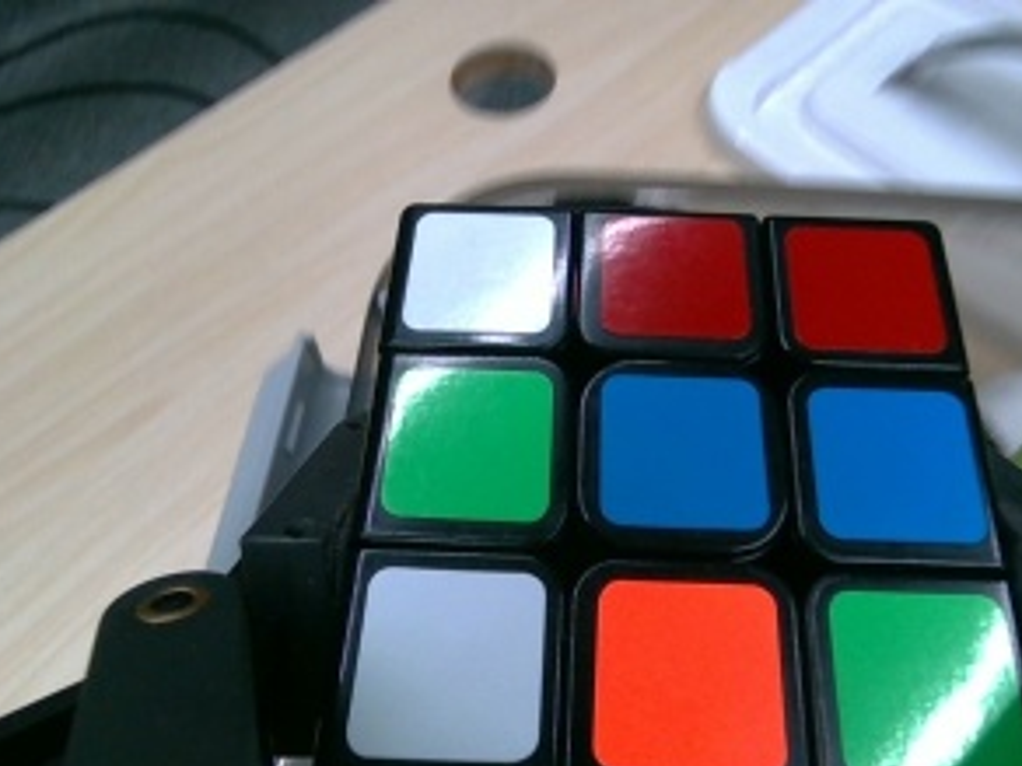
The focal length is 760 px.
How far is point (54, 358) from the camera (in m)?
0.293
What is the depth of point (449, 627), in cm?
6.9
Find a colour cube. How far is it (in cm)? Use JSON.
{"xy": [680, 610], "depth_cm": 6.9}
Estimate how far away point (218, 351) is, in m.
0.293
